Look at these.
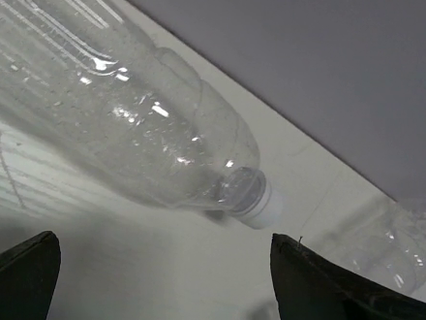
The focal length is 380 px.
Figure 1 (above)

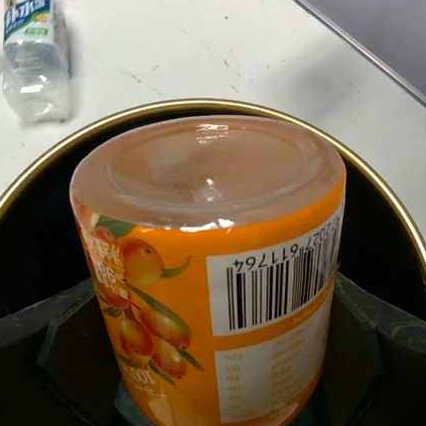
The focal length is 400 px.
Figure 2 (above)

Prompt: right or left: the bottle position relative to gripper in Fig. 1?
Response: Left

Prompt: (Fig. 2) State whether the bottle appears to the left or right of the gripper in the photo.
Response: Left

